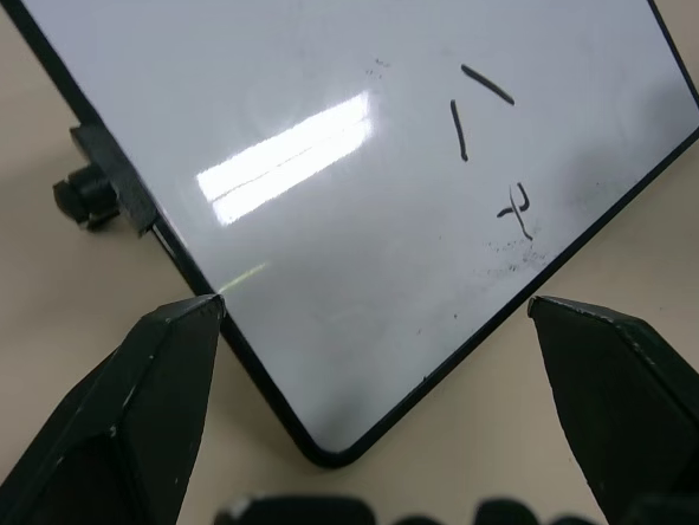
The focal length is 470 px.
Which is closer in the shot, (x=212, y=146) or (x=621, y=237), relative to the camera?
(x=212, y=146)

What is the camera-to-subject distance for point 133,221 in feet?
0.379

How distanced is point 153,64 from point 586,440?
140 mm

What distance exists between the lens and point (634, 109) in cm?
21.6

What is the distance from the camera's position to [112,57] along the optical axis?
0.413ft

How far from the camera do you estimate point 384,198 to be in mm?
156

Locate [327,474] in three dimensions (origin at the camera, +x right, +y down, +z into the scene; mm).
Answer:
(-7, 66, 143)

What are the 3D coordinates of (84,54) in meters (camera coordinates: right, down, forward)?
(-0.071, -0.056, 0.123)

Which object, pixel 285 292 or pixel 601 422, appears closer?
pixel 601 422

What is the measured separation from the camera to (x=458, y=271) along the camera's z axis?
0.532ft

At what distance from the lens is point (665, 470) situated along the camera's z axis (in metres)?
0.064

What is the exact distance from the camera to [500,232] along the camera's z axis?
6.81 inches

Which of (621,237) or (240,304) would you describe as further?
(621,237)

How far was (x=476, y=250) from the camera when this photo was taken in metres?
0.167

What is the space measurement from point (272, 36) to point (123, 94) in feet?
0.165

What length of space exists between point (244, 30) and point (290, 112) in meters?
0.029

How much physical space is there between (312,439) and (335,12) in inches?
5.42
